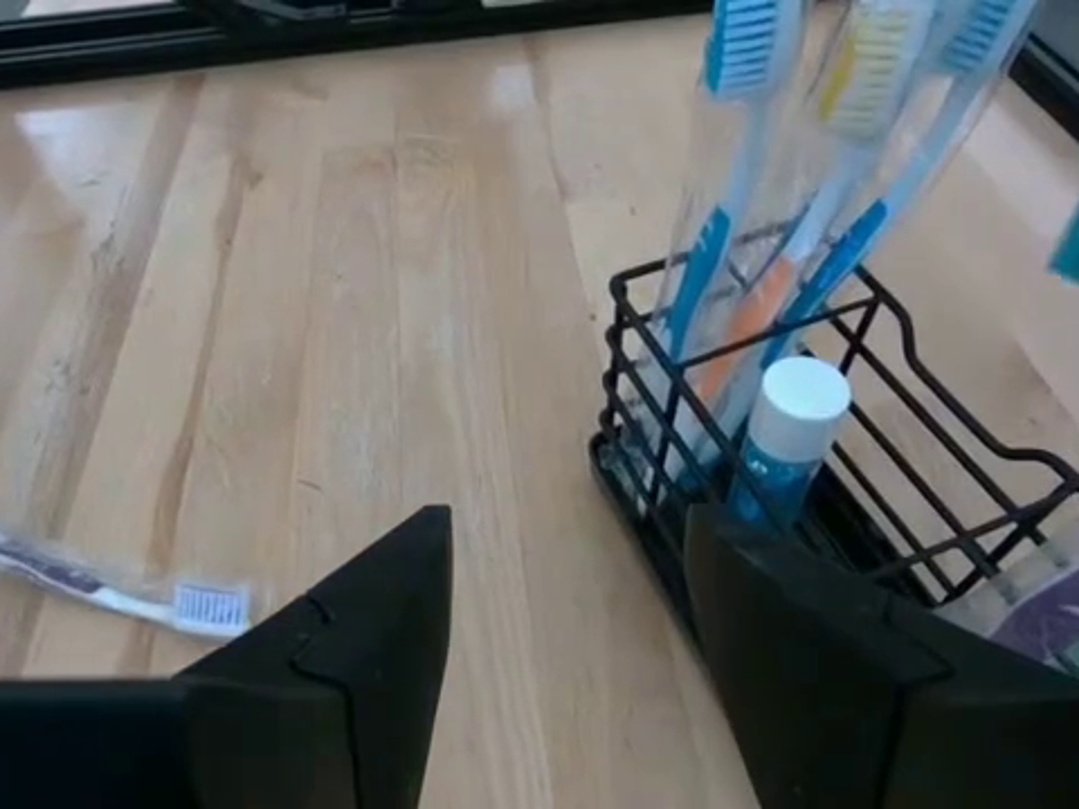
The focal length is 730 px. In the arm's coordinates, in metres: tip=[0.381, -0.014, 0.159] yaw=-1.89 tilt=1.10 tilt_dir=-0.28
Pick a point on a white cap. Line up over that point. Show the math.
White cap: at (801, 405)
Going straight down, the gripper lands at: (573, 803)
Offset right in the picture ≈ 0.065 m
Offset up in the picture ≈ 0.069 m
Picture right, in the arm's axes = (cos(yaw), sin(yaw)) = (cos(-1.89), sin(-1.89)) = (-0.314, -0.949)
Picture up, in the arm's axes = (-sin(yaw), cos(yaw)) = (0.949, -0.314)
Move = offset right · picture right + offset up · picture up = 0.065 · (-0.314, -0.949) + 0.069 · (0.949, -0.314) = (0.045, -0.083) m
Goal = tip + move = (0.381, -0.014) + (0.045, -0.083) = (0.426, -0.097) m
Distance to move = √(0.045² + (-0.083)²) = 0.094 m
Lined up before the move (within 0.02 m)? 0.094 ≥ 0.02, so no
